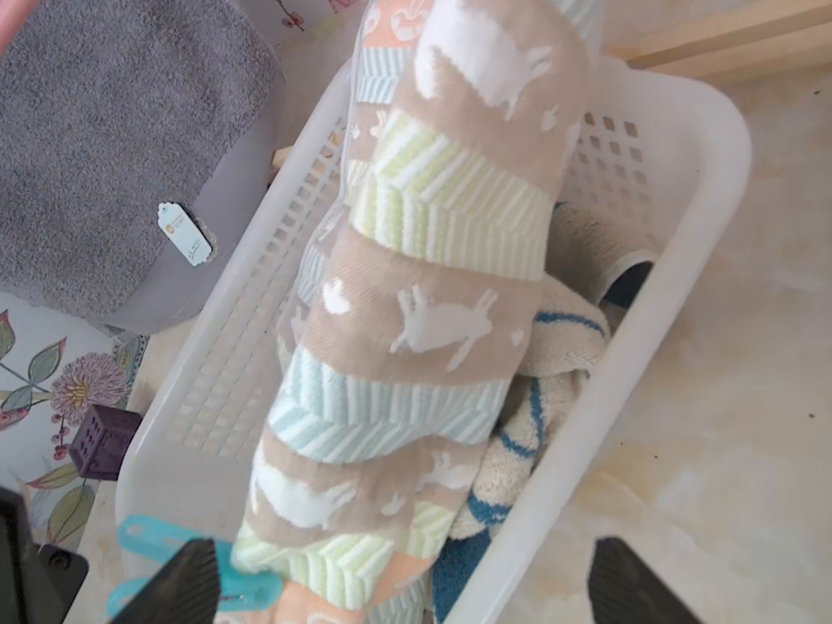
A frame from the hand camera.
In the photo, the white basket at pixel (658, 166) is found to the right of the gripper.
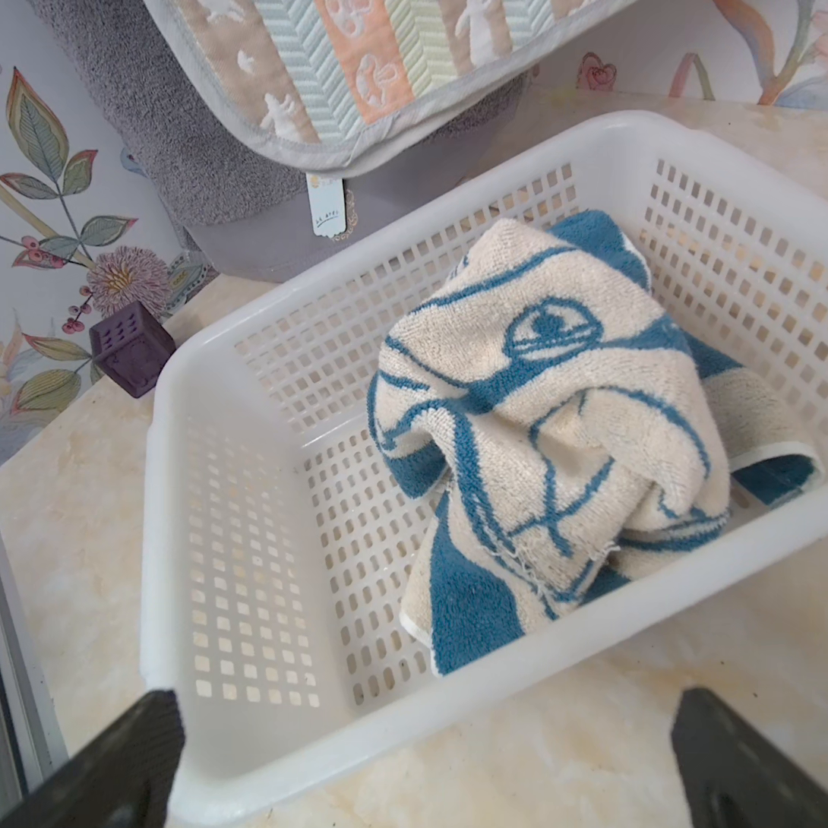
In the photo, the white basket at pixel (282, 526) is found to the left of the gripper.
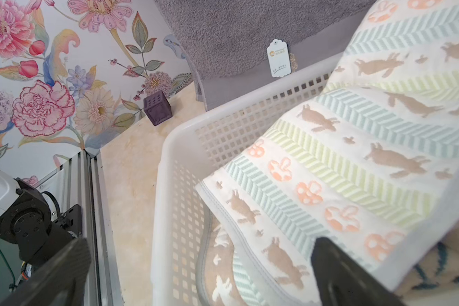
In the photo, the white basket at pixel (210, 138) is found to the right of the gripper.
